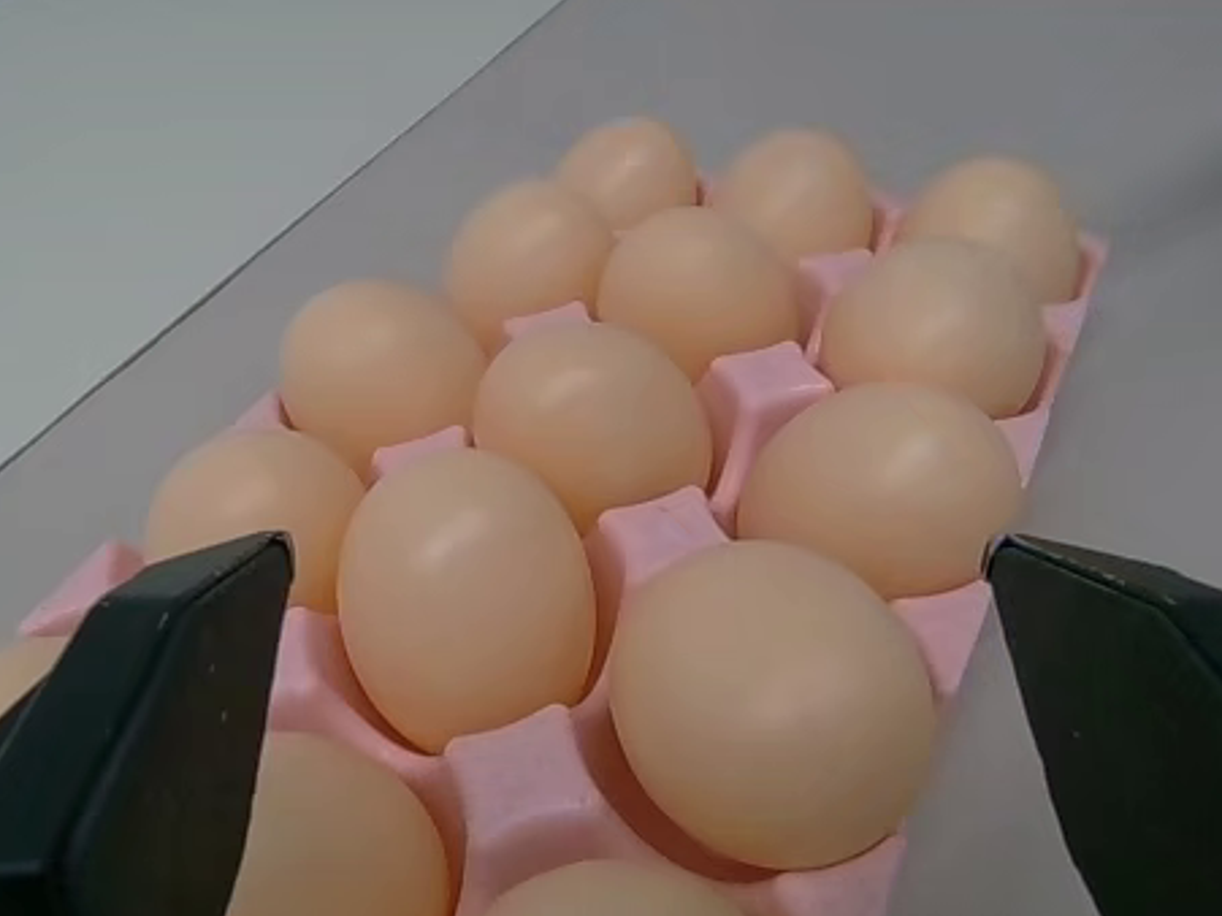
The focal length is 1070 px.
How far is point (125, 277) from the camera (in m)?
0.313
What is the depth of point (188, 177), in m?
0.370
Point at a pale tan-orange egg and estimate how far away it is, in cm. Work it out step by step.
Position in the image: (464, 589)
Opposite edges: (411, 459), (511, 720)
Apparent size = √((511 - 411)² + (720 - 459)²) = 280 px
Real size ≈ 4.0 cm
Depth = focal length · real size / apparent size = 1070 · 4.0 / 280 = 15.3 cm
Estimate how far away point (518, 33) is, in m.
0.451
